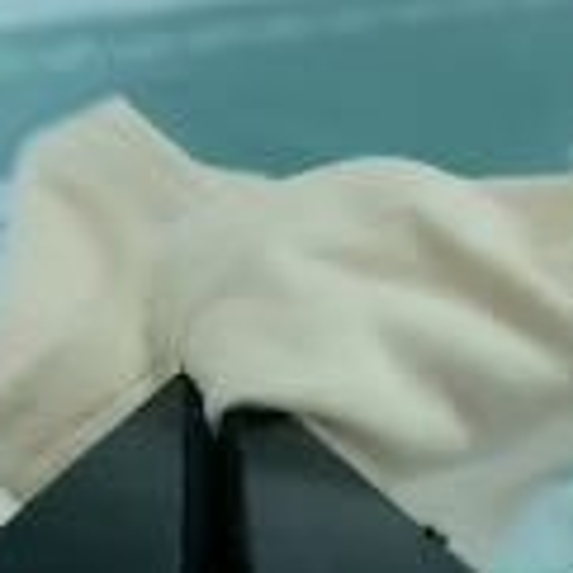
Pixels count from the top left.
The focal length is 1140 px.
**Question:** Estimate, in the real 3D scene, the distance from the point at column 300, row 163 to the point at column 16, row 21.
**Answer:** Roughly 14.5 cm in a straight line.

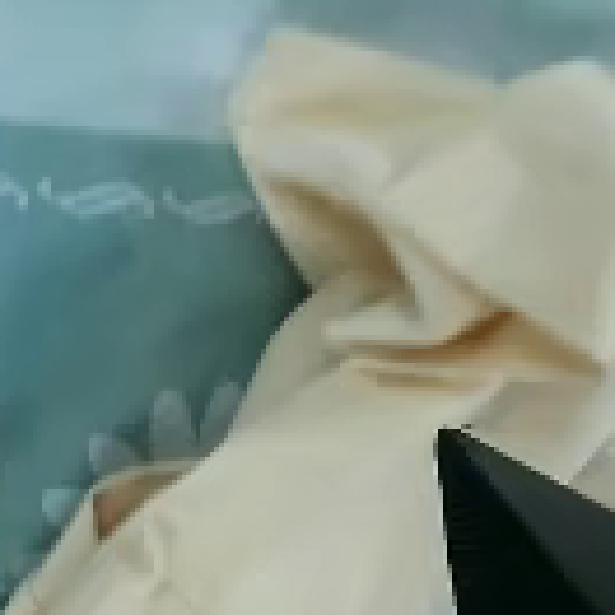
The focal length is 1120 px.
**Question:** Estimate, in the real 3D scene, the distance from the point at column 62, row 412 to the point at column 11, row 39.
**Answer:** Roughly 9.7 cm in a straight line.

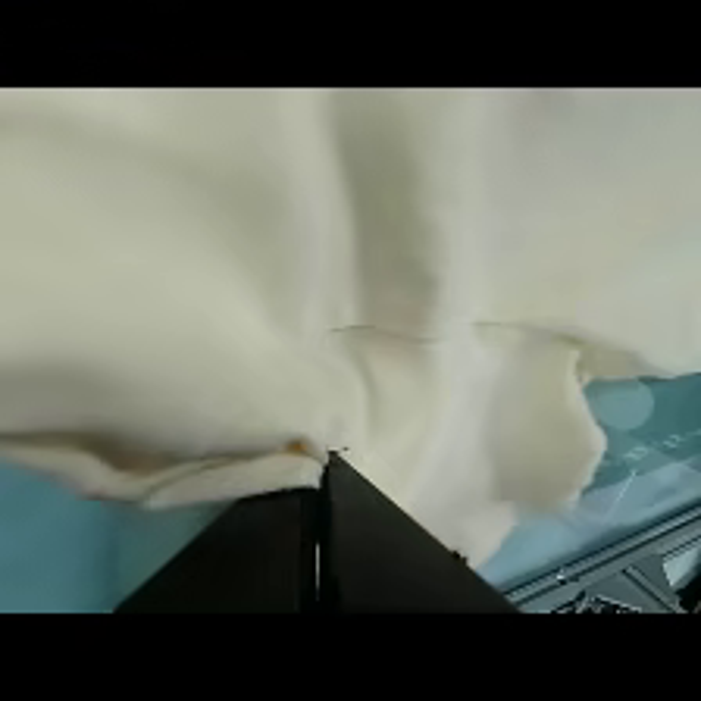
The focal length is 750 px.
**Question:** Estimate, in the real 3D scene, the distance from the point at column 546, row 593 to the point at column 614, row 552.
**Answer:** Roughly 5.9 cm in a straight line.

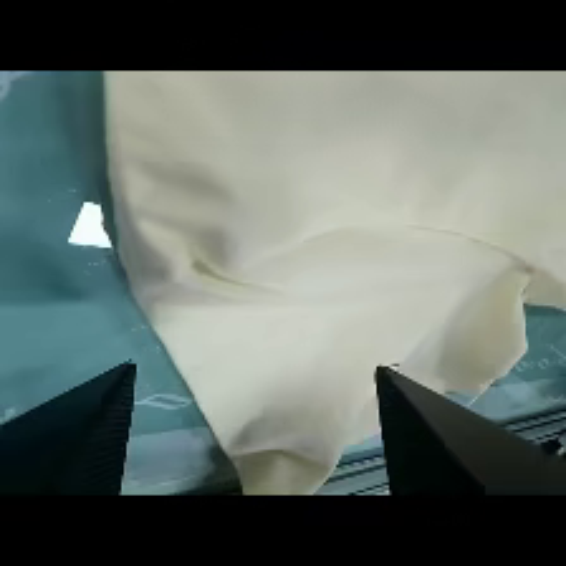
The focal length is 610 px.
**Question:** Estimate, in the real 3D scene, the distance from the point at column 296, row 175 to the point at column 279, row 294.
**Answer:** Roughly 4.8 cm in a straight line.

